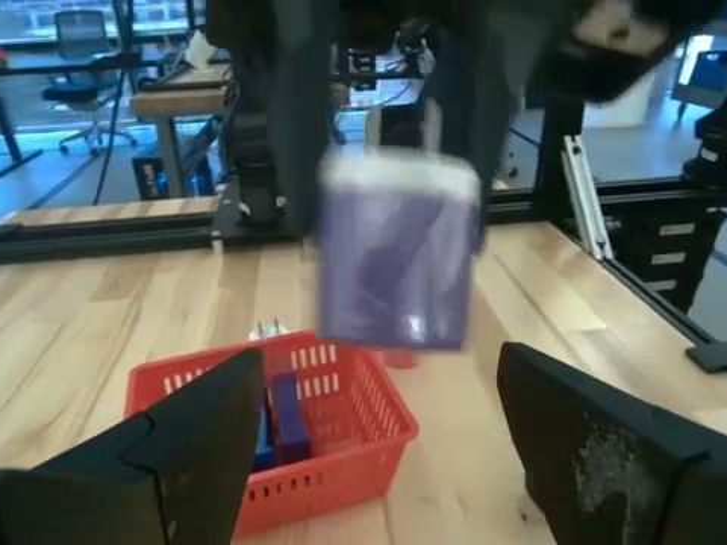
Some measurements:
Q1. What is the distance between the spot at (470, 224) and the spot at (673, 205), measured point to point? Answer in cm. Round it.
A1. About 67 cm

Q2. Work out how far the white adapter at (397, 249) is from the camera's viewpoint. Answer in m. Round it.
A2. About 0.09 m

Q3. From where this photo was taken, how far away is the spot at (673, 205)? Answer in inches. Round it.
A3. About 25 in

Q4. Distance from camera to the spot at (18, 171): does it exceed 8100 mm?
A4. No

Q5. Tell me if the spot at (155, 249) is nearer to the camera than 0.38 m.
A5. No

